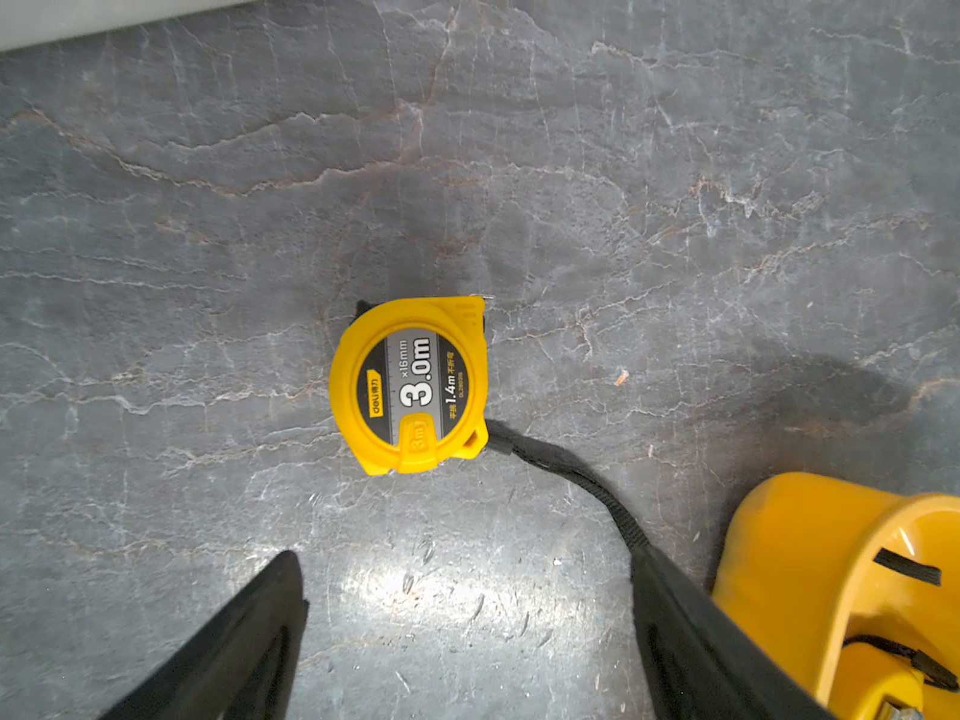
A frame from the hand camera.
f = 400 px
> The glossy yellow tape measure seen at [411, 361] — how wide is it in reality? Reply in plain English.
Somewhere near 5.6 centimeters.
